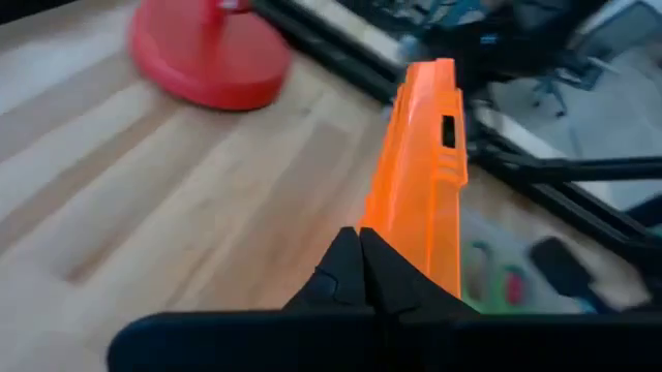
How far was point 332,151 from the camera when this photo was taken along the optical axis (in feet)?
0.936

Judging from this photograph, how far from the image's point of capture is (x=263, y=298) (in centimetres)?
19.7

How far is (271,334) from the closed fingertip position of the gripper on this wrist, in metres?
0.077

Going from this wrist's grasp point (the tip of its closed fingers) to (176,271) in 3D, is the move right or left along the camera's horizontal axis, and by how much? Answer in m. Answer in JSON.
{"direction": "left", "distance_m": 0.097}

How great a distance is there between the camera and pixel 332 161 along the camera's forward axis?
27.9cm

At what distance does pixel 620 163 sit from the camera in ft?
1.039

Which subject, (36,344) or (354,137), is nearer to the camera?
(36,344)

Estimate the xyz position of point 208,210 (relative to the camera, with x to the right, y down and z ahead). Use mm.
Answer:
(-79, 13, 211)

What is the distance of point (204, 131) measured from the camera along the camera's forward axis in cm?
23.9

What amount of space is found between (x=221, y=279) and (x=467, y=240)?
21.1cm

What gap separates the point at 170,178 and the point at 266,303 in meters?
0.098

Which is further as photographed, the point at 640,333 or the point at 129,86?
the point at 129,86

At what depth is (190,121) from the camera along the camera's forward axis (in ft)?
0.785

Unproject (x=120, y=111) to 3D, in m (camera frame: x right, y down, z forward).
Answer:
(-0.141, -0.051, 0.219)

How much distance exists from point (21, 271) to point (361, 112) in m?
0.272

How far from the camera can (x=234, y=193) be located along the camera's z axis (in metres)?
0.224

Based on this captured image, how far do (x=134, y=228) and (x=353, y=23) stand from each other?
0.331m

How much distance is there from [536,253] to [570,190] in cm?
11.3

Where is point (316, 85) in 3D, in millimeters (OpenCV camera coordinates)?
(-17, -100, 322)

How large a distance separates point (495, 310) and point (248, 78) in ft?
0.871

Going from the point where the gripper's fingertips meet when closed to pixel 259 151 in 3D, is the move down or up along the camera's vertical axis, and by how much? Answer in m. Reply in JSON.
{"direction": "up", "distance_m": 0.047}

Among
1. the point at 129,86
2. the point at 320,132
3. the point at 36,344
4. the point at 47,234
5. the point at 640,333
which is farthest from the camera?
the point at 320,132

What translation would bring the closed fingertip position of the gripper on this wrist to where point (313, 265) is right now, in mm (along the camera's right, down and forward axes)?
(-23, 31, 113)

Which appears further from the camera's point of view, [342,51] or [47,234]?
[342,51]

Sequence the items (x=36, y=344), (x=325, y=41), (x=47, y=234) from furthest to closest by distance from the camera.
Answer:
(x=325, y=41) → (x=47, y=234) → (x=36, y=344)

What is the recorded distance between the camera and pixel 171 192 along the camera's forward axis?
20.6cm

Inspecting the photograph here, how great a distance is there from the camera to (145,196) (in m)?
0.198
